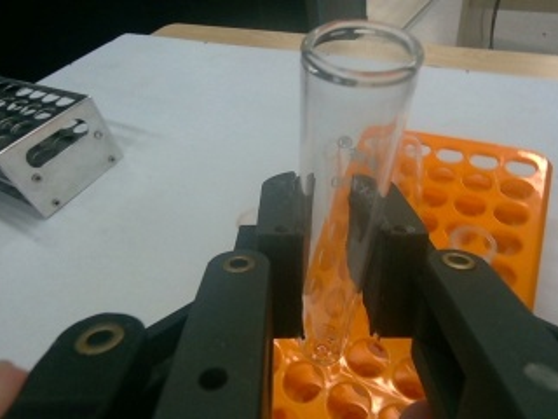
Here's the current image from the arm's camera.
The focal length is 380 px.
Between point (x=368, y=194) and the orange rack near (x=489, y=196), what's the distance? Roughly is fine. Write numbers in words. Nineteen centimetres.
Between point (x=157, y=309) and point (x=88, y=196), what's the distance? Roughly is fine. Write numbers in words. Seventeen centimetres.
Between point (x=370, y=231) and point (x=114, y=86), what's the distance? Roughly is fine. Write numbers in words. Fifty-six centimetres.
